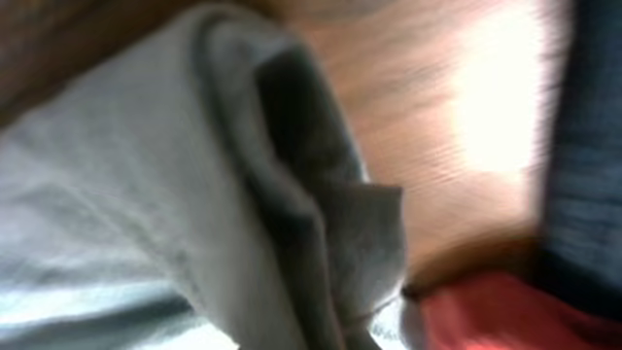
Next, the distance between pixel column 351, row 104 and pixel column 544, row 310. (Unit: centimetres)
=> 8.0
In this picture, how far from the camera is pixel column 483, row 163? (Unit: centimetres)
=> 7.2
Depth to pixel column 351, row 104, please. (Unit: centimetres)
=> 6.2
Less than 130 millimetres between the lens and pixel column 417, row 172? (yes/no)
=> Yes
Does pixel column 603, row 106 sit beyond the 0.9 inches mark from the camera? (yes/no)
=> Yes
